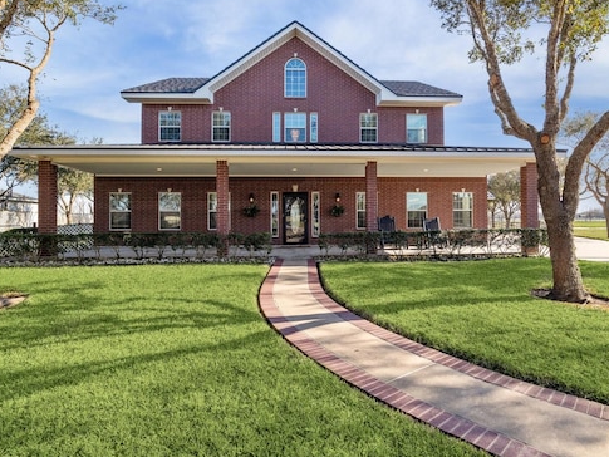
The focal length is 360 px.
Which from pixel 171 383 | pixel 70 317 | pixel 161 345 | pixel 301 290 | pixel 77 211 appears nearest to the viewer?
pixel 171 383

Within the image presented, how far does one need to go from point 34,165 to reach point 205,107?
14.0m

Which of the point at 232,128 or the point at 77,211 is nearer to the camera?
the point at 232,128

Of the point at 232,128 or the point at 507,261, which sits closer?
the point at 507,261

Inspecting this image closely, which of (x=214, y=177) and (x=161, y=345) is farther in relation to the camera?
(x=214, y=177)

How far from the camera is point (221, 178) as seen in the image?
484 inches

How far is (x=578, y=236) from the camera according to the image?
24.8m

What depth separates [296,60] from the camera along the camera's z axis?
16409mm

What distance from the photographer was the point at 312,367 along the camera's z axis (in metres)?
4.04

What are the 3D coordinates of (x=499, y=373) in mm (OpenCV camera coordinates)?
(2098, 1555, 3986)

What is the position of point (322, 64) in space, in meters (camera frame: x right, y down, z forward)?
(0.80, -7.59, 16.46)

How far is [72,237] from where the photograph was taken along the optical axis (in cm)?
1215

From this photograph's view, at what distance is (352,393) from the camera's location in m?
3.48

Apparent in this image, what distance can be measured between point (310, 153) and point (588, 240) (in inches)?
746

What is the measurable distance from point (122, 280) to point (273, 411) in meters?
6.85

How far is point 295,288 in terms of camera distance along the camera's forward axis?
8140 mm

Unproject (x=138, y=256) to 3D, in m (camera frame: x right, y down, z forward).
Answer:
(-5.69, 0.94, 12.53)

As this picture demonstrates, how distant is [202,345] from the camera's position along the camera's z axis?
4626 millimetres

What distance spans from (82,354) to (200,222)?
12684 mm

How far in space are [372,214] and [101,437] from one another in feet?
35.5

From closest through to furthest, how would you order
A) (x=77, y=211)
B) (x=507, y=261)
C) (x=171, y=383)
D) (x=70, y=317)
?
(x=171, y=383)
(x=70, y=317)
(x=507, y=261)
(x=77, y=211)

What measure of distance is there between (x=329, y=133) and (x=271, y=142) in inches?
106

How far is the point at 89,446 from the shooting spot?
108 inches
